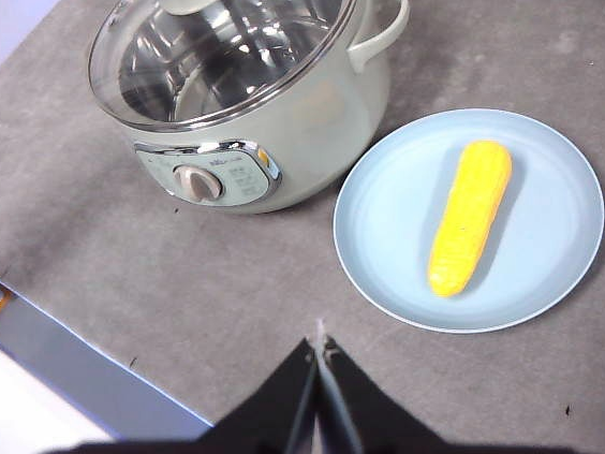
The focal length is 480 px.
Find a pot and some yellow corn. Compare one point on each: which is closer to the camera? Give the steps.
Pot: pixel (247, 101), depth ≈ 33.3 cm
Yellow corn: pixel (485, 165), depth ≈ 36.8 cm
Compare the depths: 33.3 < 36.8
Closer: pot
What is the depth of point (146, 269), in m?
0.47
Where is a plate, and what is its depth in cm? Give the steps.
Location: (547, 230)
Edge pixels: (334, 221), (604, 221)
Size in pixels = 604 − 334 = 270 px
Physical size ≈ 19.8 cm
Distance from the camera = focal length × physical size / size in pixels = 480 × 19.8 / 270 = 35.2 cm
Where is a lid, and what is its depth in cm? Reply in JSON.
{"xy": [177, 71], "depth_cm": 47.4}
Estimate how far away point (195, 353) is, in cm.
41.4
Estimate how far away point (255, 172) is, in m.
0.38
